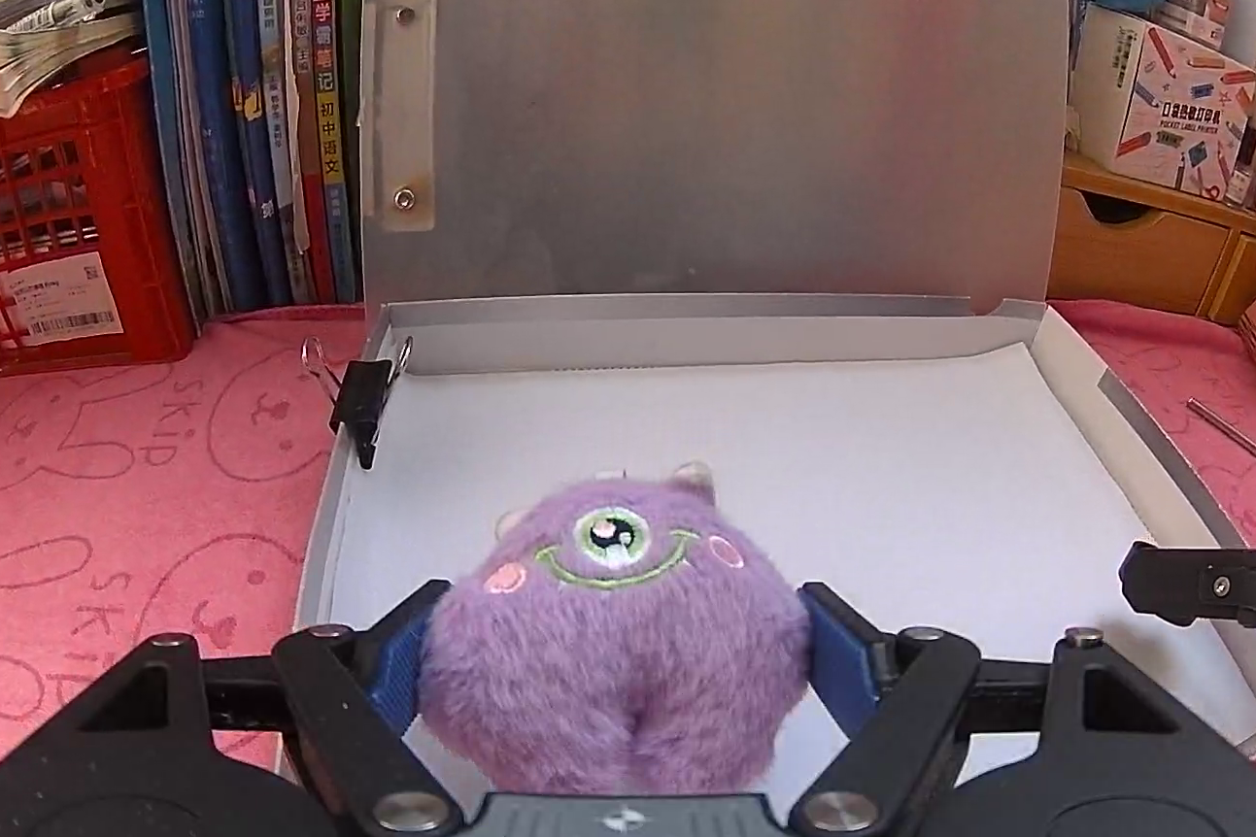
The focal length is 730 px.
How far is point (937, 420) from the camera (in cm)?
27.6
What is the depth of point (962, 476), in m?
0.252
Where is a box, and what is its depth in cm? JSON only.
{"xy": [1160, 102], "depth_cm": 30.3}
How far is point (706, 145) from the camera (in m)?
0.279
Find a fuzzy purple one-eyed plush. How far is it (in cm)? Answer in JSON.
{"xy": [626, 646], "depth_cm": 11.7}
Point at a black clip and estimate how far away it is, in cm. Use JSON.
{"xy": [366, 383], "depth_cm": 22.2}
